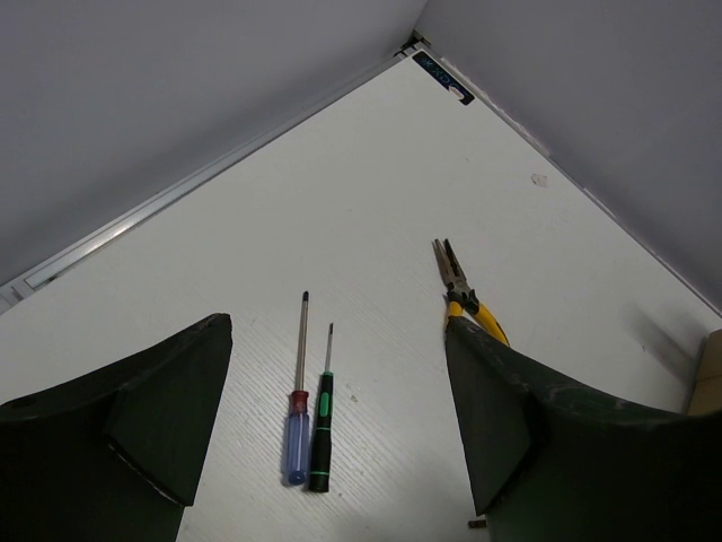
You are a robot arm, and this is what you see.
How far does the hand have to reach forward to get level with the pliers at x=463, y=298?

~20.5 centimetres

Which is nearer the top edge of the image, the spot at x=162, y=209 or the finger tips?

The spot at x=162, y=209

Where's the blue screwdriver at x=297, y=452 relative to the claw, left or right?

Left

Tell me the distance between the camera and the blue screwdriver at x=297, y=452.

~35.6 centimetres

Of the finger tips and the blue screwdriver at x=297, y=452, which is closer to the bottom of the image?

The blue screwdriver at x=297, y=452

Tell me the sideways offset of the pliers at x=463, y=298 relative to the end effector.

Right: 12.4 centimetres

